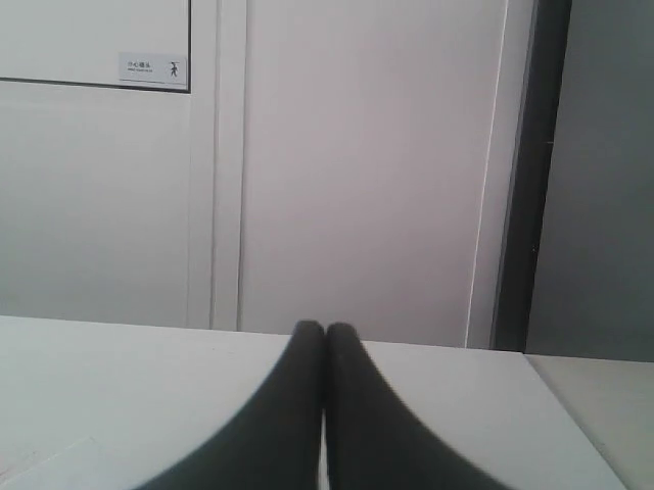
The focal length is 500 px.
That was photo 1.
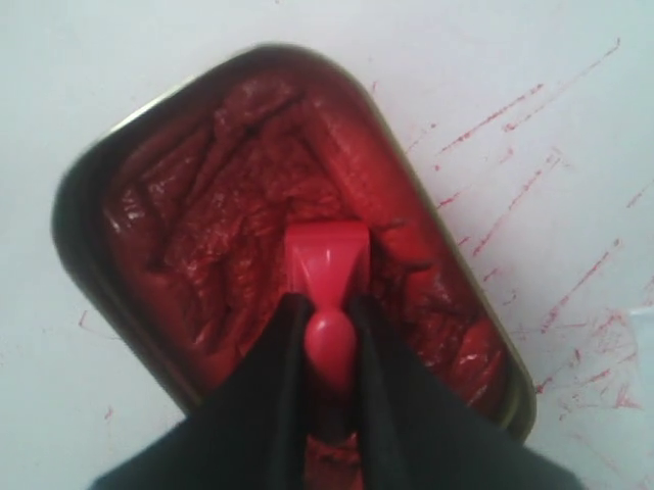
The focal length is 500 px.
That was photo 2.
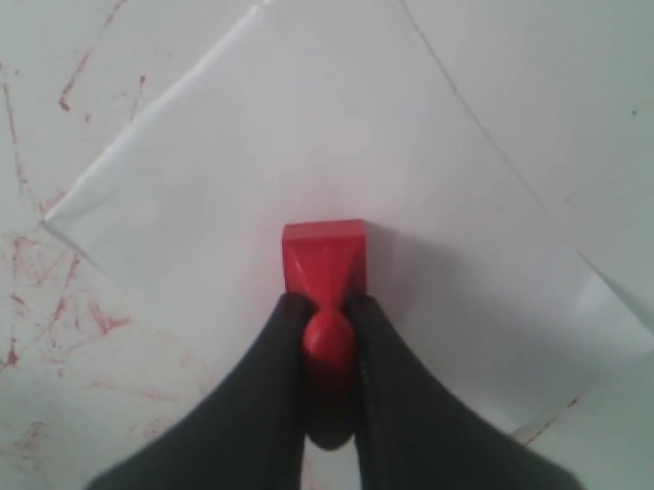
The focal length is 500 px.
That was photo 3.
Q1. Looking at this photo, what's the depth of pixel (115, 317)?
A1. It's about 0.133 meters away.

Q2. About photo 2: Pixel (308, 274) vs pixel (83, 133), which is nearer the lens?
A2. The nearer one is pixel (308, 274).

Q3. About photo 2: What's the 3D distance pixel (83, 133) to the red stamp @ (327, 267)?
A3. My estimate is 0.095 meters.

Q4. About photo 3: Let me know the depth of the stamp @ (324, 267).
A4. 0.112 meters from the camera.

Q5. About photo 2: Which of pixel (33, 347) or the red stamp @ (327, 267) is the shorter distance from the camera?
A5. Closer: the red stamp @ (327, 267)

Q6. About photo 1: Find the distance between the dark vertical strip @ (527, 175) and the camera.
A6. 0.877 meters.

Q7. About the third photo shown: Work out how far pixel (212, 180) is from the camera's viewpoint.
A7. Looks like 0.125 meters.

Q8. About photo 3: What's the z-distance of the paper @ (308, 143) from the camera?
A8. I'd say 0.124 meters.

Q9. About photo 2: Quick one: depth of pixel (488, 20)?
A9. 0.144 meters.

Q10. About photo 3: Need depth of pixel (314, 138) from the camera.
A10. That's 0.124 meters.

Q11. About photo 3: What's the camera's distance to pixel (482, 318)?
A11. It's 0.136 meters away.

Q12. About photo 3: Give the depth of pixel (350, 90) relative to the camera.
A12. I'd say 0.121 meters.

